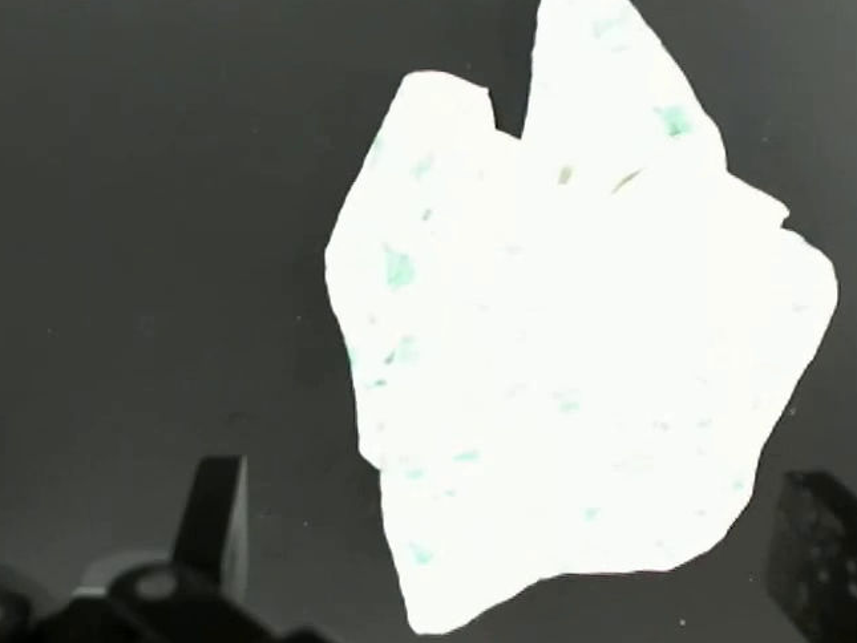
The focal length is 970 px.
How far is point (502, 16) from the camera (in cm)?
31.3
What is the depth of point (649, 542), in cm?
34.7
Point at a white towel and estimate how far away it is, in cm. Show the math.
Pixel: (577, 340)
Edge pixels: (379, 130), (704, 553)
Span in the image = sqrt((704 - 379)^2 + (553 - 130)^2) = 533 px
Real span ≈ 18.9 cm
Depth = focal length * real span / span in the image = 970 * 18.9 / 533 = 34.4 cm
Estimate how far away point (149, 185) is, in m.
0.359
